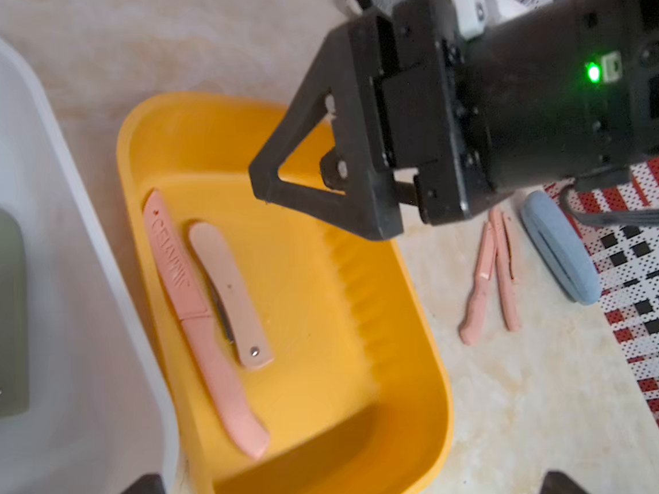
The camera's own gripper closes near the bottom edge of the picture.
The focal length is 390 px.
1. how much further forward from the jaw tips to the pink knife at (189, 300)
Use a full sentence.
Looking down the gripper's axis, the fingertips are behind the pink knife at (189, 300) by 14.6 cm.
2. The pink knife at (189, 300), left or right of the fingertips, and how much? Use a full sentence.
Compared with the fingertips, the pink knife at (189, 300) sits off to the side by 9.9 cm to the left.
